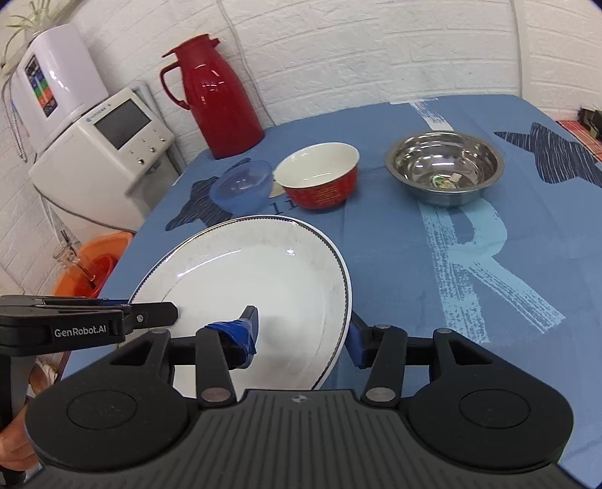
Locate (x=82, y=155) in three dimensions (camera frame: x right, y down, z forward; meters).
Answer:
(-0.526, -0.214, 0.501)

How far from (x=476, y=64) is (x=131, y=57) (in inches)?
34.91

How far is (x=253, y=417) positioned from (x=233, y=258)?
16.1 cm

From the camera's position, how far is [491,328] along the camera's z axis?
184 millimetres

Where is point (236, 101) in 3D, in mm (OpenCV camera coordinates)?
(-143, -315, 553)

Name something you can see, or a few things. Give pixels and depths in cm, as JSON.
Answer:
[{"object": "orange tub", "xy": [94, 267], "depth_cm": 65.4}, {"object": "white appliance", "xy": [102, 158], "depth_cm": 50.9}]

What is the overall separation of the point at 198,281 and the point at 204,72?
516 millimetres

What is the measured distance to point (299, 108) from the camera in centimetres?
63.6

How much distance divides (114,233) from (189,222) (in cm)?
43.1

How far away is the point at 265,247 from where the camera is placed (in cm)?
19.8

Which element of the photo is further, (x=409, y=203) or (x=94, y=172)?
(x=94, y=172)

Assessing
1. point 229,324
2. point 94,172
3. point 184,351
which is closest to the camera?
point 184,351

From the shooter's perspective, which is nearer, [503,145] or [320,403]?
[320,403]

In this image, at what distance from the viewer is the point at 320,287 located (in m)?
0.156

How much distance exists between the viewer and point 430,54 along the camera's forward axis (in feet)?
1.574

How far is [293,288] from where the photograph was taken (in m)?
0.171

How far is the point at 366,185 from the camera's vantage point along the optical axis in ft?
1.213

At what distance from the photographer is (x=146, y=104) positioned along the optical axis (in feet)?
2.065
